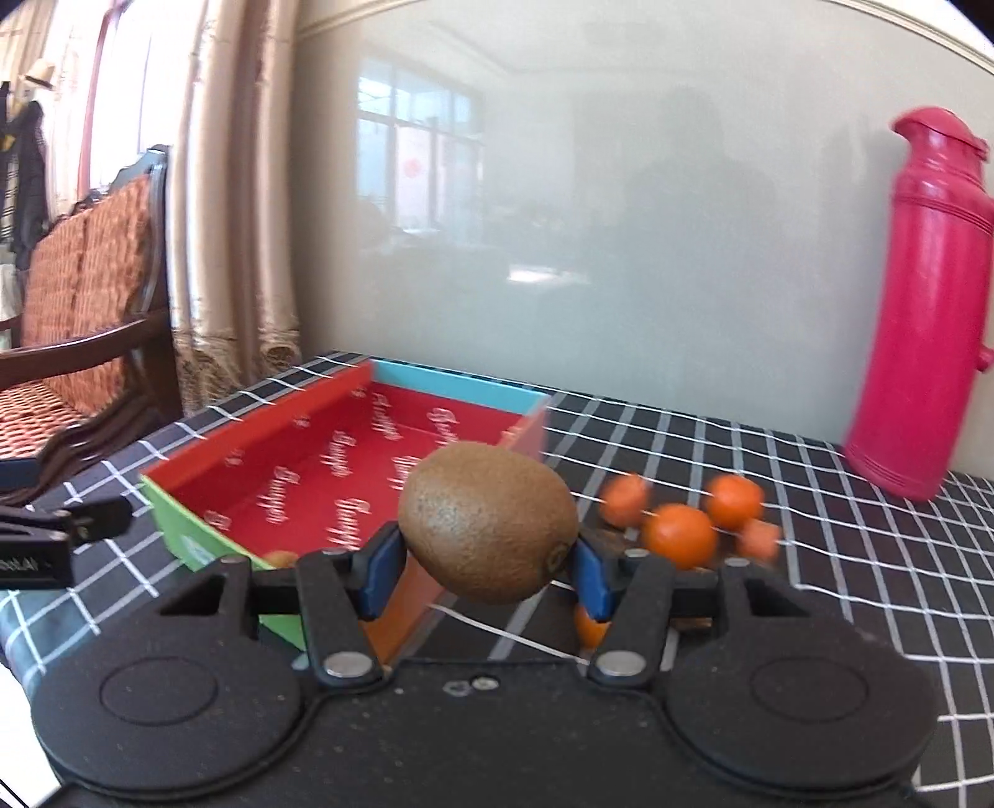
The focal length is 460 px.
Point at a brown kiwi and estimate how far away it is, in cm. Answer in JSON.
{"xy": [484, 517], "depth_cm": 11.1}
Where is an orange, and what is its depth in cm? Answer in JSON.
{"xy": [681, 534], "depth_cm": 23.7}
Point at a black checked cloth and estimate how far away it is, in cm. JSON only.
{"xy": [871, 565], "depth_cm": 23.6}
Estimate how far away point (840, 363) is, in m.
0.40
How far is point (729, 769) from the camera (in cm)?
3.5
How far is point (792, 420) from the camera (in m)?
0.45
